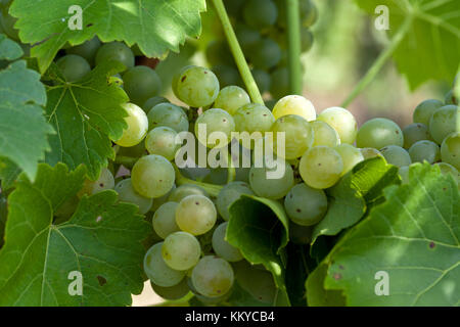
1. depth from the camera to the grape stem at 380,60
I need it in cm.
34
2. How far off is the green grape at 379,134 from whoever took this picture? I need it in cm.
27
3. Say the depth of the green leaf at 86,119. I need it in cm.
27
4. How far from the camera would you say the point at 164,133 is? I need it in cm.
27
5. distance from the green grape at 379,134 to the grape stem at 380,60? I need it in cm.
8
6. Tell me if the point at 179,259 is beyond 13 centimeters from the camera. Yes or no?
Yes
